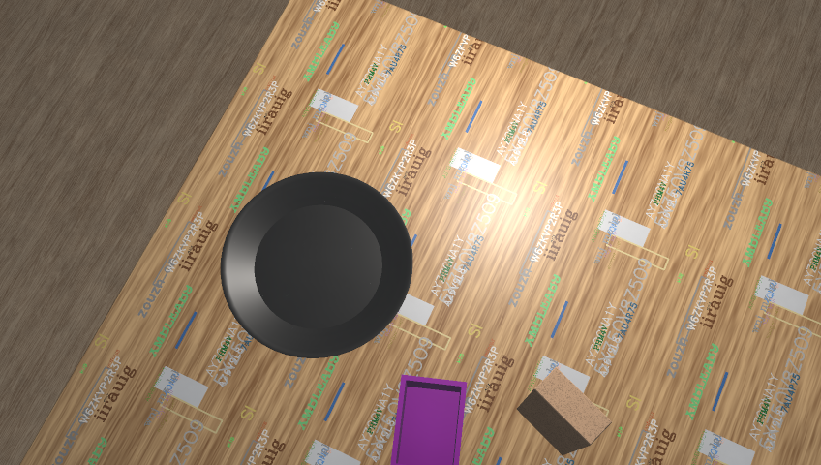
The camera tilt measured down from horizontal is 72°.
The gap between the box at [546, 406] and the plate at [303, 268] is 170 mm.
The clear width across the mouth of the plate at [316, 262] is 219 mm.
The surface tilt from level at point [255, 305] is 24°.
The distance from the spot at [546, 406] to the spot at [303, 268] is 348 mm.
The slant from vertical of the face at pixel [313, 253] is 90°.
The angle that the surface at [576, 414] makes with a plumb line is 90°.
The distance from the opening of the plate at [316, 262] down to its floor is 16 mm.
